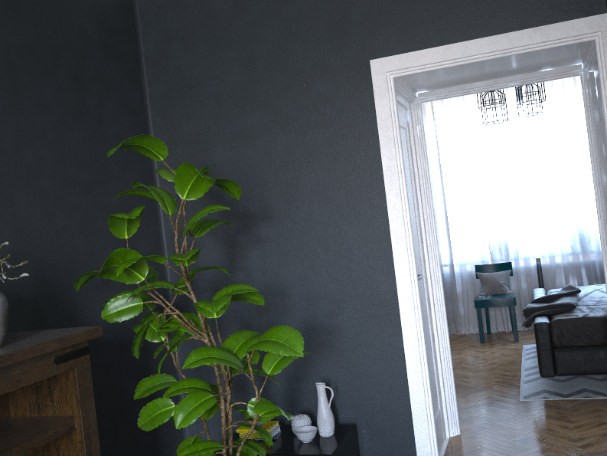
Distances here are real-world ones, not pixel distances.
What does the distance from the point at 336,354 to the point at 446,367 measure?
1.06m

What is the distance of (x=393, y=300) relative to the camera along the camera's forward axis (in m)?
3.58

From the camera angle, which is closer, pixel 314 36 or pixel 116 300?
pixel 116 300

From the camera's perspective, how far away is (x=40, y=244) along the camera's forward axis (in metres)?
3.00

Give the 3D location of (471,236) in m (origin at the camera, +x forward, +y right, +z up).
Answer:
(7.85, 1.93, -0.10)

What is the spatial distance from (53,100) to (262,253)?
1.36m

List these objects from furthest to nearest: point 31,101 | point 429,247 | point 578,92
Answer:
point 578,92 > point 429,247 > point 31,101

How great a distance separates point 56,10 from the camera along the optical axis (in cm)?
329

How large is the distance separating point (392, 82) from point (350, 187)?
588 millimetres

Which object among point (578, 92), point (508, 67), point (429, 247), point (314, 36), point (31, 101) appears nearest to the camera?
point (31, 101)

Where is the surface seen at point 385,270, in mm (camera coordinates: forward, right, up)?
(3592, 432, -226)

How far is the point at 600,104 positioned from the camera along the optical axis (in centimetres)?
401

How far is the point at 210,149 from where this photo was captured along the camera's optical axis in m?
3.89

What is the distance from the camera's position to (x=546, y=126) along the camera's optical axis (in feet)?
24.7

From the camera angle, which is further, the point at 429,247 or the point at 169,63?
the point at 429,247

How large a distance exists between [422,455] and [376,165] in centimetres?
152

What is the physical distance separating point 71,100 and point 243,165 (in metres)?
0.99

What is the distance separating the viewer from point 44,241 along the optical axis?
3027 millimetres

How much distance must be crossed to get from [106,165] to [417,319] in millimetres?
1809

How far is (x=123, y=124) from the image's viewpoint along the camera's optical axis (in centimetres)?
374

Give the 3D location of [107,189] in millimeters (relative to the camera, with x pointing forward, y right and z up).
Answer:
(3533, -1026, 200)

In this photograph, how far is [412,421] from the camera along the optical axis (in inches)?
141

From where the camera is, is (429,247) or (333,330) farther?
(429,247)
